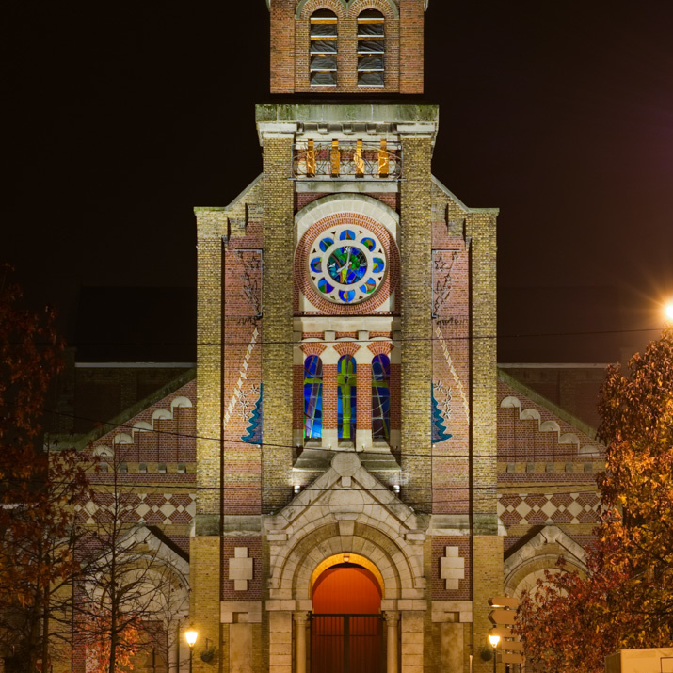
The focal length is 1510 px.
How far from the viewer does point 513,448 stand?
49.1 meters

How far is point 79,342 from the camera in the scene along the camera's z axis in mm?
67959

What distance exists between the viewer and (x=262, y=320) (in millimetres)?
47270

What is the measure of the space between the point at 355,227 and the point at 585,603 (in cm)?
2055

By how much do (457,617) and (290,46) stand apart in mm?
18889

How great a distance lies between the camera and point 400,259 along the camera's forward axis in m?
47.6

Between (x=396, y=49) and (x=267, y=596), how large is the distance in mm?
17912

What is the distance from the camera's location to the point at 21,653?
37254 mm

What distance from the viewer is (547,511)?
1946 inches

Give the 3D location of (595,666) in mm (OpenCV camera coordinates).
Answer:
(5894, 7522, 34313)

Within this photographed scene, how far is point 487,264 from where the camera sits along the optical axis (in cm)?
4819

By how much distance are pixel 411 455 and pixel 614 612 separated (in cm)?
2167

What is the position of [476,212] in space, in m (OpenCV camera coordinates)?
(4.49, -3.98, 48.36)

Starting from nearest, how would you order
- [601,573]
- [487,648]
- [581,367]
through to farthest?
[601,573] < [487,648] < [581,367]

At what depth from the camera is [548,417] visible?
49.4 m

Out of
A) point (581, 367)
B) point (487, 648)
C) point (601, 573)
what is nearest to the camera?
point (601, 573)

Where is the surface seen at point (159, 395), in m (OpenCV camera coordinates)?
(-5.76, 1.93, 49.16)

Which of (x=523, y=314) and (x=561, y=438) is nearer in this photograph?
(x=561, y=438)

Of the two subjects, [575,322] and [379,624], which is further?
[575,322]

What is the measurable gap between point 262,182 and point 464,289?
23.9 feet

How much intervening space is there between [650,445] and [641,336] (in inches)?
1856

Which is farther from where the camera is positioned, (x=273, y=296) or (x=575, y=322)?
(x=575, y=322)

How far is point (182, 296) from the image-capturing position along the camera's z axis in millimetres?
70997
